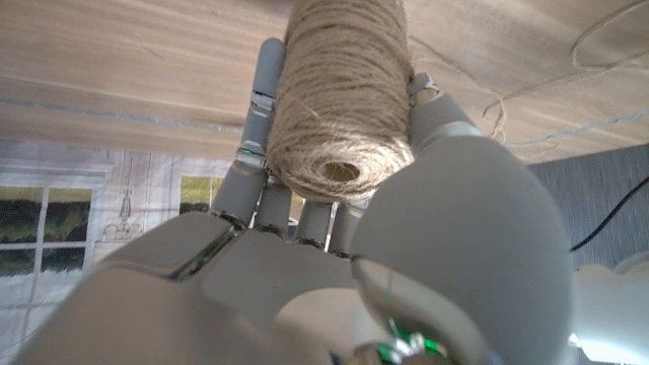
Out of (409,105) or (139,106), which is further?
(139,106)

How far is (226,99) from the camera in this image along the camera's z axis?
1.066ft

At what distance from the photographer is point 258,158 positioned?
10.6 centimetres

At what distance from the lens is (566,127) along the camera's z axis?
39.8cm

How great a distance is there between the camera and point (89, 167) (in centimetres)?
56.3

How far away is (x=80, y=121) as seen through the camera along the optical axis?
1.342 ft

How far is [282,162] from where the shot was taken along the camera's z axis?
94 mm

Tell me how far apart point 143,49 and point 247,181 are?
23.6 cm

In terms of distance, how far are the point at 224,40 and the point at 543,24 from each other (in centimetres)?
28.3

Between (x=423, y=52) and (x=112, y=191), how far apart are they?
0.74m

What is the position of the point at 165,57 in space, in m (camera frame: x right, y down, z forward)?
(-0.174, -0.131, 0.240)

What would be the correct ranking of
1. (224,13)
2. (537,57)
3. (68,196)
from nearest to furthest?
(224,13), (537,57), (68,196)

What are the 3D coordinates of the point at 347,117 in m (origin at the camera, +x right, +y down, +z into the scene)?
(0.007, -0.025, 0.083)

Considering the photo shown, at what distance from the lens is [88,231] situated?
55.1 centimetres

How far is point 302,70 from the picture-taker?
0.09 metres

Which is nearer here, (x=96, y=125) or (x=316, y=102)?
(x=316, y=102)

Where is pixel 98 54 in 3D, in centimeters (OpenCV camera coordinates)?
(-24.2, -13.3, 23.7)

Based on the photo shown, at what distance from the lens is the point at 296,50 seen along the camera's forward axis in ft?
0.31

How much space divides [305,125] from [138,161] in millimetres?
714

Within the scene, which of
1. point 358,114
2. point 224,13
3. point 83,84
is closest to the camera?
point 358,114

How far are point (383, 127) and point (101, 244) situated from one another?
761 millimetres

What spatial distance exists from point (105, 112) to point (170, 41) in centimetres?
26.4

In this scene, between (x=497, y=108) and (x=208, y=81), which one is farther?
(x=497, y=108)
